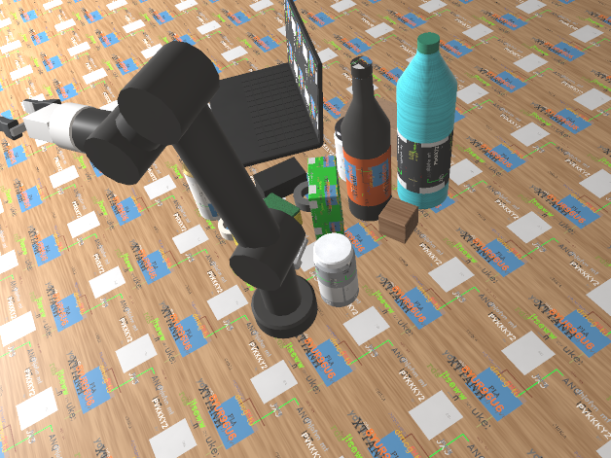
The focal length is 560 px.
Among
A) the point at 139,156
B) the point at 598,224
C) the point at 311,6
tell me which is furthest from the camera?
the point at 311,6

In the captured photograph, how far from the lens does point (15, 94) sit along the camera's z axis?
4.545 feet

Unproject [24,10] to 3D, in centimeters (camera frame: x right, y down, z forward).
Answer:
(-86.0, -67.0, 167.6)

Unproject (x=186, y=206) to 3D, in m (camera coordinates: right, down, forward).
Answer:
(-0.227, -0.042, 1.063)

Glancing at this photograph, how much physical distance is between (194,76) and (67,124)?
0.686 feet

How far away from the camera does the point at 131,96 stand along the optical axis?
55.7 cm

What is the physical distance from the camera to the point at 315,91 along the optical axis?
3.396ft

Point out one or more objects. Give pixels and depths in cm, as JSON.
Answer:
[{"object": "jar", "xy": [336, 269], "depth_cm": 80.4}, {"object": "box", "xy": [325, 195], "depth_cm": 81.3}, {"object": "bottle", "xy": [366, 146], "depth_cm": 84.6}, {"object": "block", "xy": [280, 178], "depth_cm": 102.5}]

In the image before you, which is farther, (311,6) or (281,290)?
(311,6)

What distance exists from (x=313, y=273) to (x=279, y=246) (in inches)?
8.22

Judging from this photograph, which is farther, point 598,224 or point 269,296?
point 598,224

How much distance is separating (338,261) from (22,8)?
1.472m

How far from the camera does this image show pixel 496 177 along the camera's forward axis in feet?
3.311

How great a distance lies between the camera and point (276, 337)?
2.816 feet

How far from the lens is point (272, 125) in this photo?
1.158 meters

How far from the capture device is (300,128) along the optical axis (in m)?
1.141

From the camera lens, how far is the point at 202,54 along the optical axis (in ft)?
1.925

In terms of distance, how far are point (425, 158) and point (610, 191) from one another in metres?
0.333
